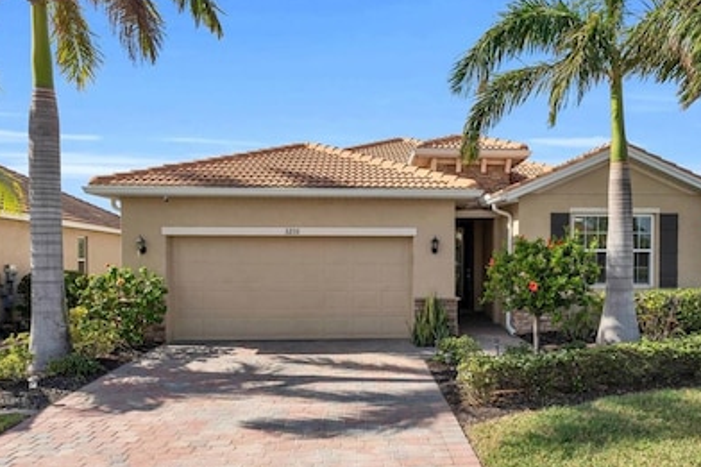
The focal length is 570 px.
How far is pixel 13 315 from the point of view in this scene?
15230 mm

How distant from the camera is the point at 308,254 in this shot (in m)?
13.1

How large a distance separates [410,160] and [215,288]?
7.61m

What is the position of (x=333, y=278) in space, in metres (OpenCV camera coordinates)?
(-0.35, 1.06, 13.09)

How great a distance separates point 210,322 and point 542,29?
9208 millimetres

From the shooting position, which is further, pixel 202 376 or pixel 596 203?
pixel 596 203

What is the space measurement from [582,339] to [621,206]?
3.11m

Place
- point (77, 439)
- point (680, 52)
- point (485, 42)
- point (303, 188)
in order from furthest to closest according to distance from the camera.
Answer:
point (303, 188)
point (485, 42)
point (680, 52)
point (77, 439)

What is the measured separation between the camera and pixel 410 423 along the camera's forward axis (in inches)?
267

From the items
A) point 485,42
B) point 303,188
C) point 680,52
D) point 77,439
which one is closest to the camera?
point 77,439

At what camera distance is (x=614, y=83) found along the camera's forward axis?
10.1m

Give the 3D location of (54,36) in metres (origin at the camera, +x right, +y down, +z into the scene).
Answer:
(-5.50, -3.65, 11.52)

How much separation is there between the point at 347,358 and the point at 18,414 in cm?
525

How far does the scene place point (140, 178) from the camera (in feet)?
42.7

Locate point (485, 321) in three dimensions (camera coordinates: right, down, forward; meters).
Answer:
(3.83, 2.48, 15.47)

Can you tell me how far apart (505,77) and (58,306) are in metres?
8.81

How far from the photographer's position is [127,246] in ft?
42.4

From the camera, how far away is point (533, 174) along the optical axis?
16179 mm

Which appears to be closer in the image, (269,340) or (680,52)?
(680,52)

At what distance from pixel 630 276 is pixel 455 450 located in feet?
19.4

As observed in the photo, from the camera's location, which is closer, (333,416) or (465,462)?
(465,462)

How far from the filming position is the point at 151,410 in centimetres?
761

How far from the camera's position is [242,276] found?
43.1 feet
